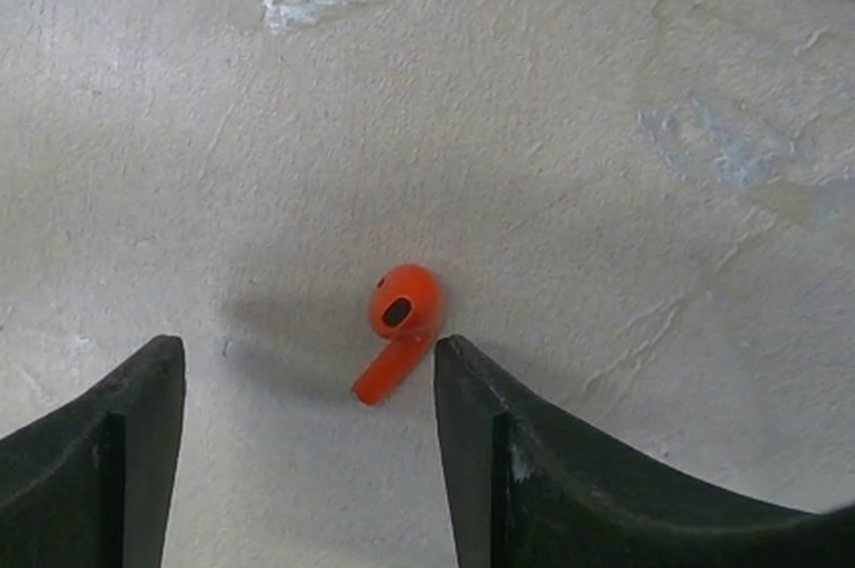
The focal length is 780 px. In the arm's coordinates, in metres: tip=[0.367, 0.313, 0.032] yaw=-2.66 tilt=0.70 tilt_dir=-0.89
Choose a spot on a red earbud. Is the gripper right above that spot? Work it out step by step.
Red earbud: pixel (406, 308)
Going straight down, the gripper lands at: (322, 330)
Gap right in the picture ≈ 0.019 m
Gap up in the picture ≈ 0.010 m
Picture right, in the arm's axes = (cos(yaw), sin(yaw)) = (cos(-2.66), sin(-2.66)) = (-0.886, -0.463)
Picture up, in the arm's axes = (-sin(yaw), cos(yaw)) = (0.463, -0.886)
Move = gap right × picture right + gap up × picture up = 0.019 × (-0.886, -0.463) + 0.010 × (0.463, -0.886) = (-0.012, -0.018) m
Target = tip + move = (0.367, 0.313) + (-0.012, -0.018) = (0.355, 0.295) m
Length of the move = √((-0.012)² + (-0.018)²) = 0.022 m
Lined up (within 0.02 m)? 0.022 ≥ 0.02, so no
